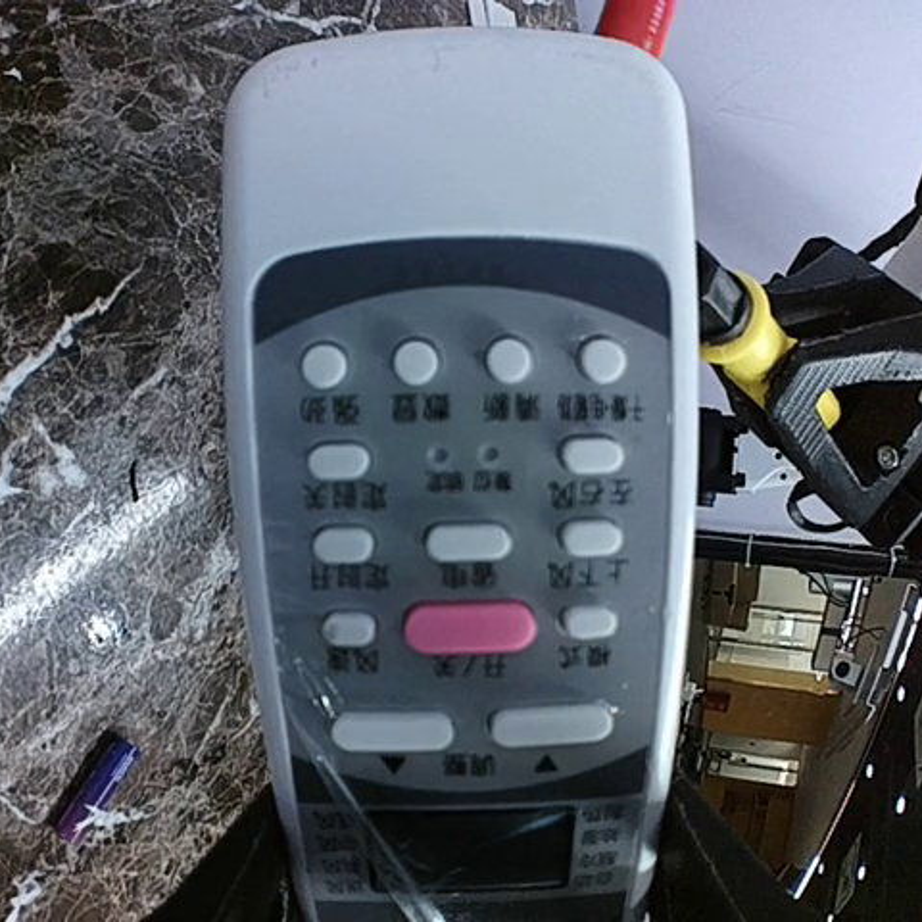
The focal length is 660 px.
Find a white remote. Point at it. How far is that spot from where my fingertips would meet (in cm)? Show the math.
Where the fingertips would meet: at (476, 812), depth: about 9.2 cm
White remote: at (461, 308), depth: about 6.7 cm
Ahead = object depth - fingertip depth = 6.7 - 9.2 = -2.5 cm
Right of the fingertips: about -0.2 cm
Down from the fingertips: about -7.0 cm
Straight-line distance = sqrt(ahead^2 + right^2 + down^2) = sqrt((-2.5)^2 + (-0.2)^2 + (-7.0)^2) = 7.4 cm
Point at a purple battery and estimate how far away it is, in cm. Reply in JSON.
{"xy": [116, 757], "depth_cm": 18.6}
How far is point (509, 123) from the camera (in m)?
0.06
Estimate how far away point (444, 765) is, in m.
0.07
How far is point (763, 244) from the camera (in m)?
0.66
